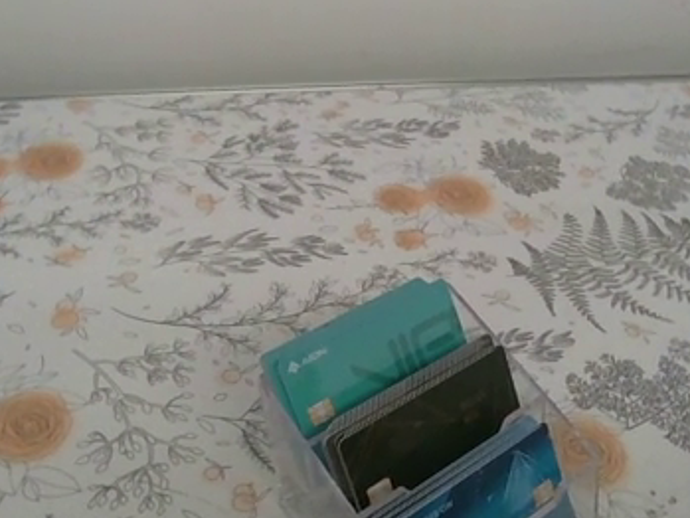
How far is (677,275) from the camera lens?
471 millimetres

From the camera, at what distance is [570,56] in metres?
0.690

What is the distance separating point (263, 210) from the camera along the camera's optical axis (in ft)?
1.573

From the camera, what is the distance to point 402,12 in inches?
24.74

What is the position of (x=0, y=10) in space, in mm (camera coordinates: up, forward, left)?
(181, 564, 250)

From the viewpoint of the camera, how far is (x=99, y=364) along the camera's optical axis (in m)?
0.383

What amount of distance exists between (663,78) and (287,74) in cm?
30.9

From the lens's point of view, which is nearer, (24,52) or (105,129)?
(105,129)

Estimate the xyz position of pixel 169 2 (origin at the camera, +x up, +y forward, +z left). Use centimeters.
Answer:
(19.2, 58.5, 13.2)

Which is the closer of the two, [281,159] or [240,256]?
[240,256]

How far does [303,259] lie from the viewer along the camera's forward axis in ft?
1.481

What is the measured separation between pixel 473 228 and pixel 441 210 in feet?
0.079

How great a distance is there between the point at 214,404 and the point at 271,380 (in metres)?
0.081

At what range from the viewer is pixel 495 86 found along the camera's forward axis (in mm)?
612

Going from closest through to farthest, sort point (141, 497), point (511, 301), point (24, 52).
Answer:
point (141, 497)
point (511, 301)
point (24, 52)

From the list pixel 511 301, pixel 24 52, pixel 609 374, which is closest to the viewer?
pixel 609 374

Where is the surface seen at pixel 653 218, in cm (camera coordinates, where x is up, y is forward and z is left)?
(2.6, 50.9, -20.1)

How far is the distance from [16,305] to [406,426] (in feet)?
0.738

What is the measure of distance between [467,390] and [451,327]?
3.4cm

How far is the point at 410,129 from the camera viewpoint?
0.557 m

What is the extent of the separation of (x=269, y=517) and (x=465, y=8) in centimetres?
45.6

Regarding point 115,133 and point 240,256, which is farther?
point 115,133

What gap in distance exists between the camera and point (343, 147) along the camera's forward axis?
534 millimetres
